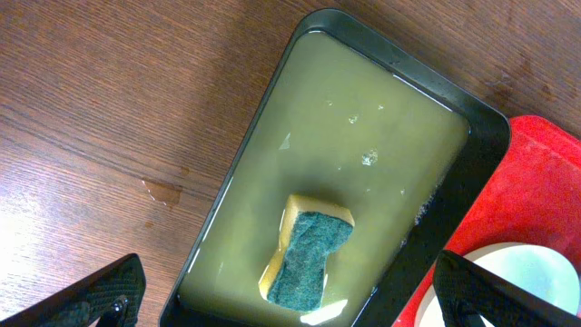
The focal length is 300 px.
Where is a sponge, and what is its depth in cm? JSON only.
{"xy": [318, 223], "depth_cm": 23.1}
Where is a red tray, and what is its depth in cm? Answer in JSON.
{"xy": [525, 212], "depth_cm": 29.8}
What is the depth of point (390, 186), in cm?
26.3
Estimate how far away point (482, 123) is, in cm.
23.8
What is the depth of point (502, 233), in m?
0.301
